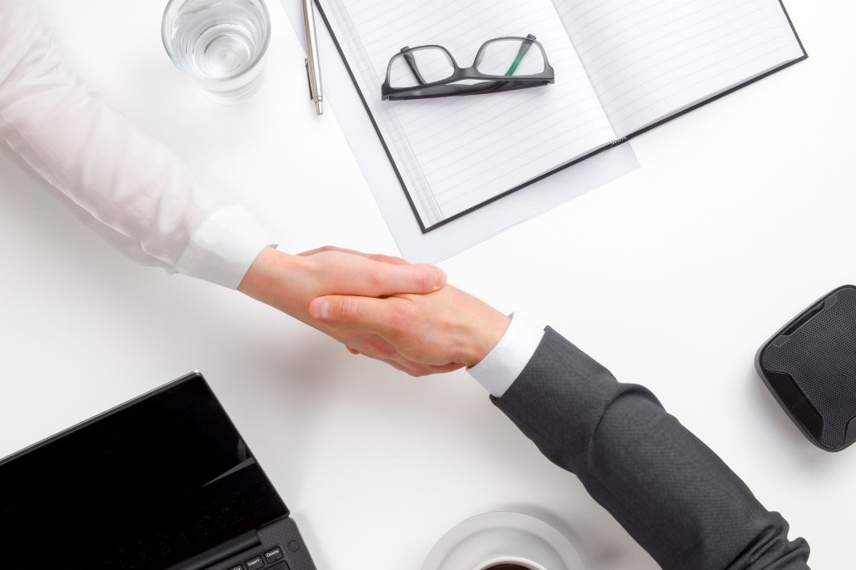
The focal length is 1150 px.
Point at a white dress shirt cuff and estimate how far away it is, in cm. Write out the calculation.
Location: (224, 247)
Endpoints: (184, 274), (257, 223)
Size in pixels = sqrt((257 - 184)**2 + (274 - 223)**2) = 89 px
Actual size ~ 7.0 cm
Depth = focal length * actual size / size in pixels = 1150 * 7.0 / 89 = 90.4 cm
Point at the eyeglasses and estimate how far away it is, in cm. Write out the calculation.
Location: (468, 80)
Endpoints: (385, 80), (549, 63)
Size in pixels = sqrt((549 - 385)**2 + (80 - 63)**2) = 165 px
Actual size ~ 13.7 cm
Depth = focal length * actual size / size in pixels = 1150 * 13.7 / 165 = 95.5 cm
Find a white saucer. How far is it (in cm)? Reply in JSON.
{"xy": [477, 551], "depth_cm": 93.3}
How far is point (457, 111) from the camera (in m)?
0.958
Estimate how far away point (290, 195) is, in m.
0.955
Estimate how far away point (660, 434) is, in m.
0.899
